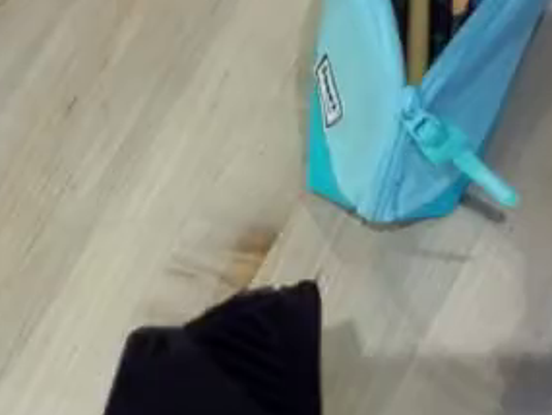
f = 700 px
(1) Not the pixel distance, the real one: how far is the spot at pixel (105, 361) from the spot at pixel (80, 350)?
Solution: 1.6 centimetres
(2) At what distance from the camera does the spot at pixel (248, 169) appear?
Solution: 38.5 centimetres
(3) Please report the distance between the lens and the spot at pixel (394, 262).
Solution: 35.6 centimetres
(4) Estimate how far from the lens the spot at pixel (299, 220) is.
Solution: 37.2 centimetres
(5) Along the viewing direction, how far away is the spot at pixel (80, 350)?
Solution: 37.6 centimetres
